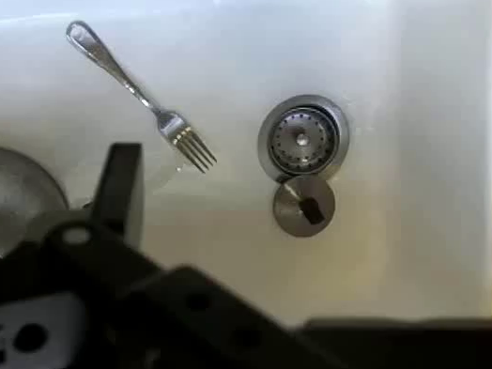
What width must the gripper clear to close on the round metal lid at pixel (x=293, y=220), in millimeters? Something like 74 mm.
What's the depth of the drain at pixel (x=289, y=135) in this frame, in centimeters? 79.2 cm.
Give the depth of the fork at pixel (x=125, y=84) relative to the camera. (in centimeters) Around 73.4 cm.
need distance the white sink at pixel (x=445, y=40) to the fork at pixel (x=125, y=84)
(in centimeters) Straight line: 34.0 cm.
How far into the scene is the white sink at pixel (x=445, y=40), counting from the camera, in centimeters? 72.3 cm from the camera.
